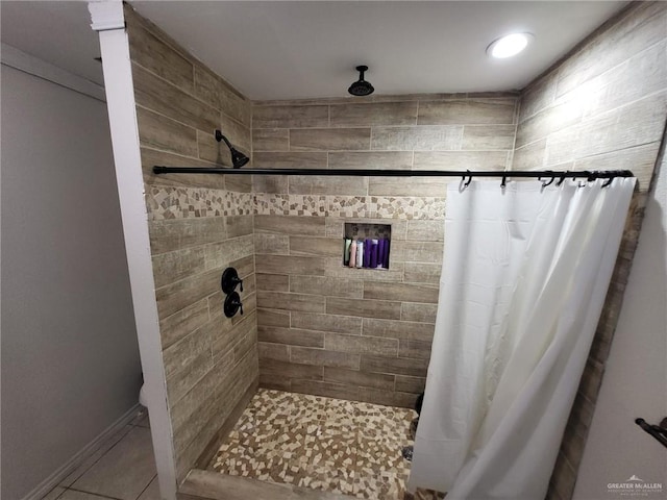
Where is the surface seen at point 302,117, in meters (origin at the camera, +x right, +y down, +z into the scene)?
(-0.21, -0.89, 1.63)

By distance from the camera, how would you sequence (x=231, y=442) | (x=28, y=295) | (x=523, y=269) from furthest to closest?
(x=231, y=442) → (x=28, y=295) → (x=523, y=269)

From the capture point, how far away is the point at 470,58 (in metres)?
1.13

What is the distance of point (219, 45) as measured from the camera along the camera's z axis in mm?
1080

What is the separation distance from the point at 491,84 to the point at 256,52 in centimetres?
127

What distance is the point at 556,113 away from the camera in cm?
116

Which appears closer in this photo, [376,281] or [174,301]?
[174,301]

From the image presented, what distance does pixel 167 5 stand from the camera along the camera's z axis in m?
0.85

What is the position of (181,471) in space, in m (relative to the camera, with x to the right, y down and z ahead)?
(-0.75, 1.10, 1.21)

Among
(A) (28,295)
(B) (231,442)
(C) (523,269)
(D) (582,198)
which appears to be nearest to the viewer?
(D) (582,198)

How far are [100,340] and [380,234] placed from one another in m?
1.95

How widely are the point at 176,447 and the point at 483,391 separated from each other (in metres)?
1.48

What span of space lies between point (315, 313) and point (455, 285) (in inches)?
41.8

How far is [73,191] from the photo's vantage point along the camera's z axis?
4.47ft

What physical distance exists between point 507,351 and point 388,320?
2.51 ft

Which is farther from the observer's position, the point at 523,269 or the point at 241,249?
the point at 241,249

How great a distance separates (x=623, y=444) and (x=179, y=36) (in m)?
2.20

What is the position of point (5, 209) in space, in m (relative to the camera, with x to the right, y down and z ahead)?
(-1.50, -0.18, 1.11)

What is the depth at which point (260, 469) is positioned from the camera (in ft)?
4.61

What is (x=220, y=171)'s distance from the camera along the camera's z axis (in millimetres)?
979

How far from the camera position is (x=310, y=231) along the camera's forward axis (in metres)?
1.73

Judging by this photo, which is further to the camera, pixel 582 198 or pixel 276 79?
pixel 276 79

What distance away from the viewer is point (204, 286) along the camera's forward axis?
130 centimetres
